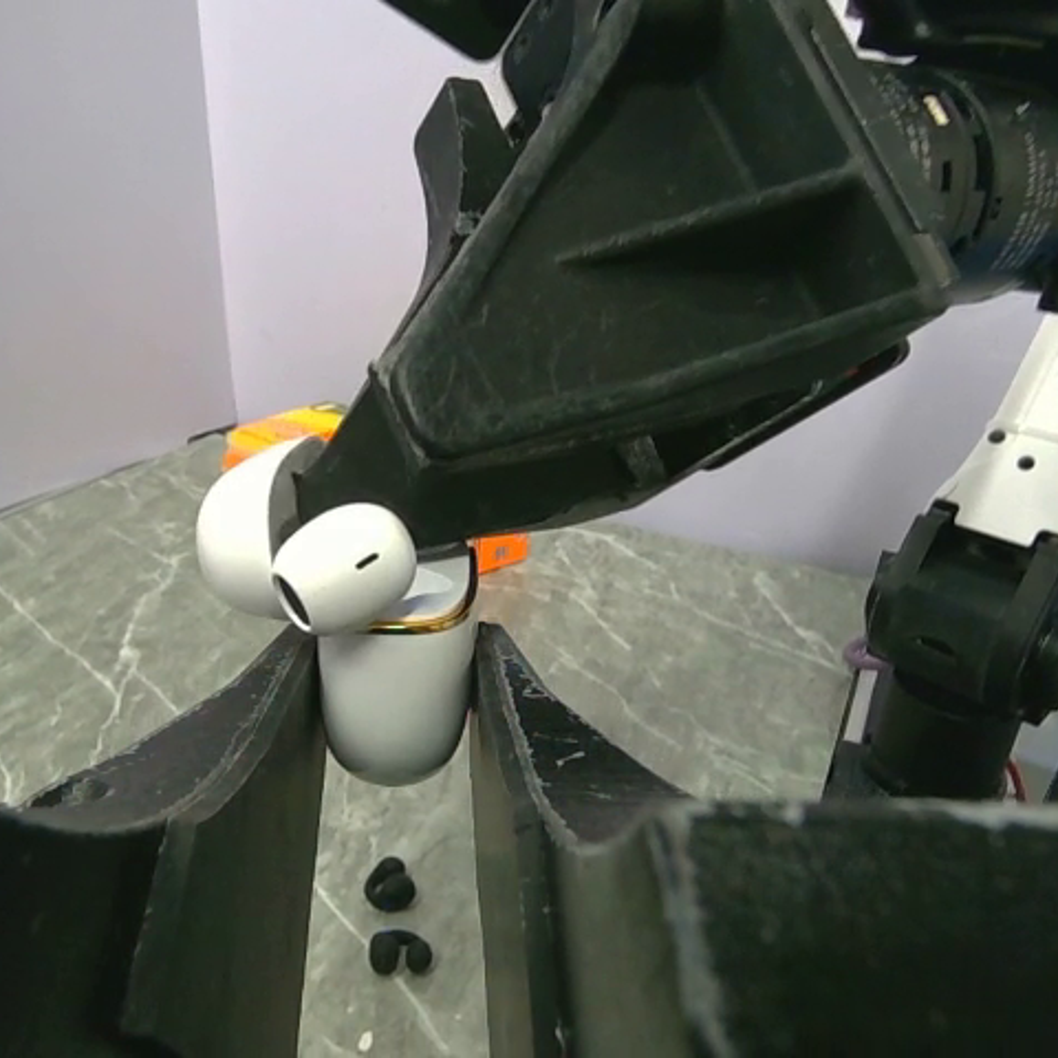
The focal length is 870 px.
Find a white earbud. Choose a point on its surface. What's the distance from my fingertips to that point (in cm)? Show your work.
Where the fingertips would meet: pixel (405, 637), depth: about 14.9 cm
White earbud: pixel (347, 563), depth: about 10.6 cm
Ahead = object depth - fingertip depth = 10.6 - 14.9 = -4.3 cm
Right of the fingertips: about -0.5 cm
Down from the fingertips: about -1.4 cm
Straight-line distance = sqrt(ahead^2 + right^2 + down^2) = sqrt((-4.3)^2 + (-0.5)^2 + (-1.4)^2) = 4.5 cm
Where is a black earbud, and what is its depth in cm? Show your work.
Pixel: (386, 942)
Edge pixels: (369, 953), (430, 953)
Span in the image = 430 - 369 = 61 px
Physical span: about 2.6 cm
Depth = focal length * physical span / span in the image = 870 * 2.6 / 61 = 37.1 cm
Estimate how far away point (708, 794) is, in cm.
46.4
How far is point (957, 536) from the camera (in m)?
0.40
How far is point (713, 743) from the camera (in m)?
0.50
